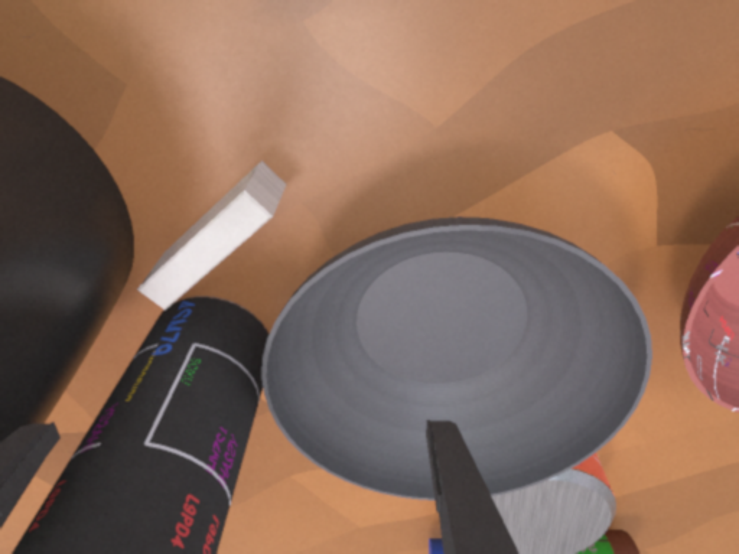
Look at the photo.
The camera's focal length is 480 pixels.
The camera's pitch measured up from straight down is 34°.
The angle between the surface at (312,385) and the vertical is 40°.
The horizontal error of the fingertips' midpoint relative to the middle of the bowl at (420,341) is 73 mm.
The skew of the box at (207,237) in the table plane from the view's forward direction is 47°.
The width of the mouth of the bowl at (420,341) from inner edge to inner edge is 134 mm.
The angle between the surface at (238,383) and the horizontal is 90°.
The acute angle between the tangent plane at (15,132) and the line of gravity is 6°.
